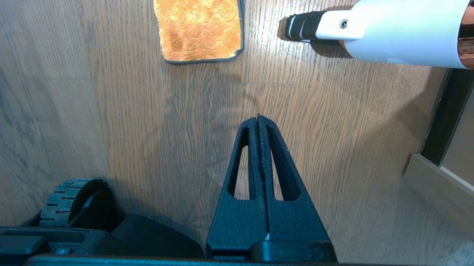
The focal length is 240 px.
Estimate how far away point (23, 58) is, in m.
0.427
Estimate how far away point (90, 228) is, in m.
0.436
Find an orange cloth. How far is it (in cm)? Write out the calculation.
Location: (200, 25)
Edges: (159, 31), (241, 31)
Apparent span = 241 - 159 = 82 px
Physical span ≈ 13.8 cm
Depth = focal length · physical span / apparent span = 240 · 13.8 / 82 = 40.4 cm
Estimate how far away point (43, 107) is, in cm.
45.9
